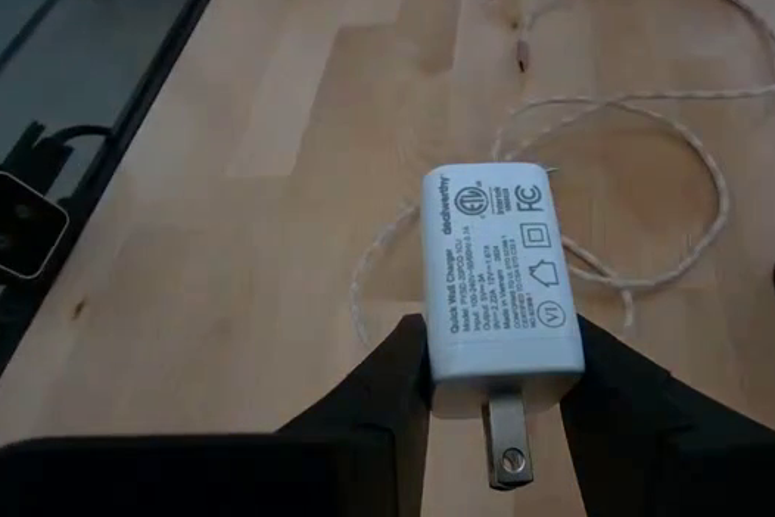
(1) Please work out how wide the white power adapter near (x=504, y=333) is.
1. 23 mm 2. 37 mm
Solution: 1
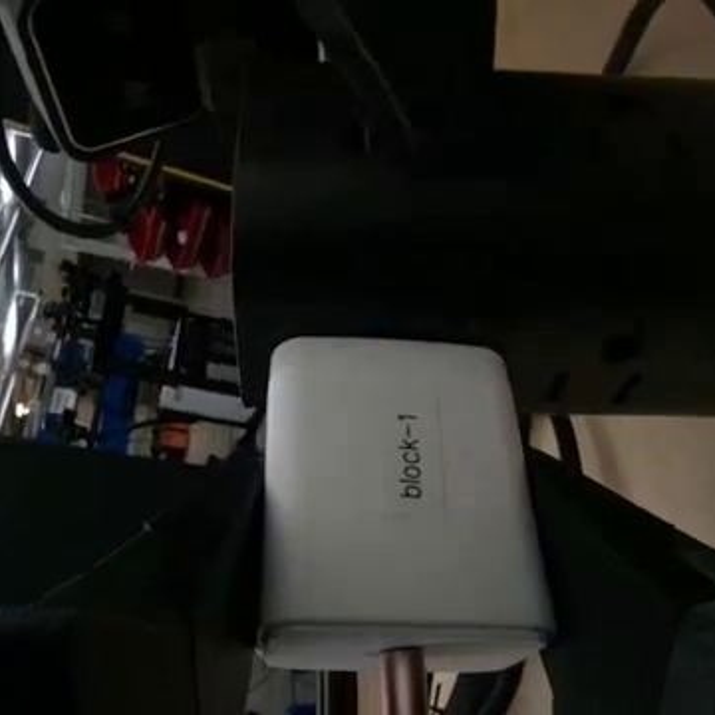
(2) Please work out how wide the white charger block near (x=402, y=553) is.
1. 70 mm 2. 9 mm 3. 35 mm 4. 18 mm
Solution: 3
